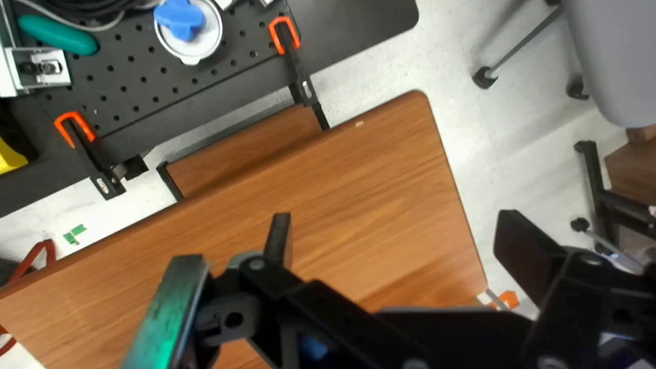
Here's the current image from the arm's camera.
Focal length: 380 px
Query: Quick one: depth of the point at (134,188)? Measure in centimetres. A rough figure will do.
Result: 118 centimetres.
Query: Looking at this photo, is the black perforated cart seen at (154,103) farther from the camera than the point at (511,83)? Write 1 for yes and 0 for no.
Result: 0
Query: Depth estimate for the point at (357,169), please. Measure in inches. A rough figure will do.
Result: The point at (357,169) sits about 19 inches away.
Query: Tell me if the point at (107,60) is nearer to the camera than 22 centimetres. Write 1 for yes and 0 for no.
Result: 0
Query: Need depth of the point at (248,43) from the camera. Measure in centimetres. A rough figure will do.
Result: 45 centimetres from the camera.
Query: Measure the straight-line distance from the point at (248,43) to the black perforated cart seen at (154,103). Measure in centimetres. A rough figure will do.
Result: I'd say 13 centimetres.
